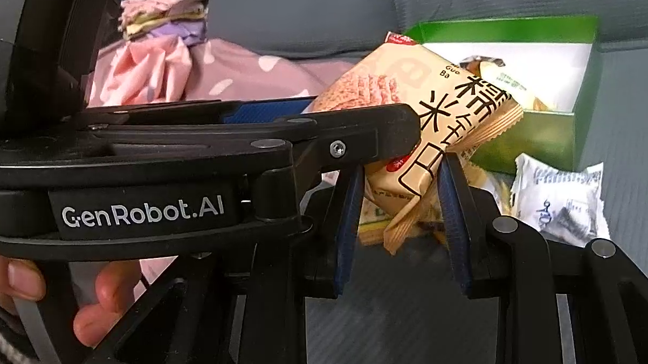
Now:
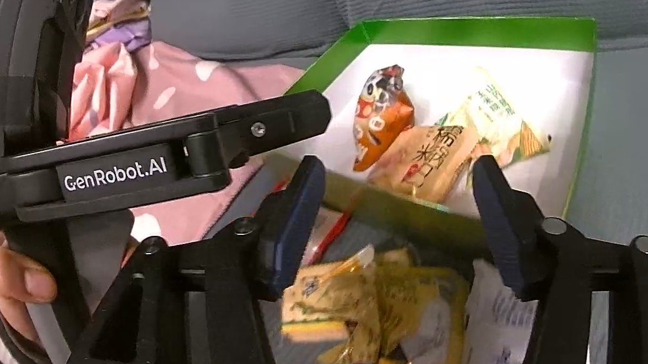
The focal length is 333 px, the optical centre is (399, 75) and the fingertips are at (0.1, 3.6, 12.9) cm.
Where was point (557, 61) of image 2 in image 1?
[566, 51]
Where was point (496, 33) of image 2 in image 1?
[520, 31]
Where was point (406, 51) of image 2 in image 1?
[450, 47]
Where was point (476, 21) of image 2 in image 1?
[504, 22]
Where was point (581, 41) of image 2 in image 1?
[585, 35]
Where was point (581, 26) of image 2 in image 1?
[585, 23]
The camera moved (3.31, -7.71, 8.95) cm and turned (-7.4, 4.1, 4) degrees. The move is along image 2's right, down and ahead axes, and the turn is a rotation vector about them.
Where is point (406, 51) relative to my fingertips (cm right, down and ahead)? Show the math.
In image 1: (450, 47)
Lens distortion: small
With the camera's turn undone = (450, 47) rotated by (7.4, -4.1, -4) degrees = (423, 1)
Shift in y = 1 − 51 = -50 px
Pixels from centre = 1 − 75 = -74 px
Depth = (focal length × move down − pixels from centre × move ahead) ÷ shift = (333 × (-7.71) − (-74) × 8.95) ÷ (-50) = (-2567.43 − (-662.3)) ÷ (-50) = -1905.13 ÷ (-50) = 38.1 cm
Right of the camera = (x − centre x) × depth ÷ focal length = (406 − 399) × 38.1 ÷ 333 = 0.8 cm
Down from the camera = (y − centre y) × depth ÷ focal length = (51 − 75) × 38.1 ÷ 333 = -2.7 cm
Offset = (right, down, depth) − fingertips = (0.8, -2.7, 38.1) − (0.1, 3.6, 12.9) = (0.7, -6.3, 25.2) cm
Between the fingers? no
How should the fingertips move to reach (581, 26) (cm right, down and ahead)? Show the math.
In image 1: (585, 23)
Lens distortion: too large to triangulate
Depth by eye ≈ 25.4 cm
Right of the camera ≈ 15.7 cm
Down from the camera ≈ -4.2 cm
Offset = (right, down, depth) − fingertips = (15.7, -4.2, 25.4) − (0.1, 3.6, 12.9) = (15.6, -7.8, 12.5) cm
Between the fingers? no
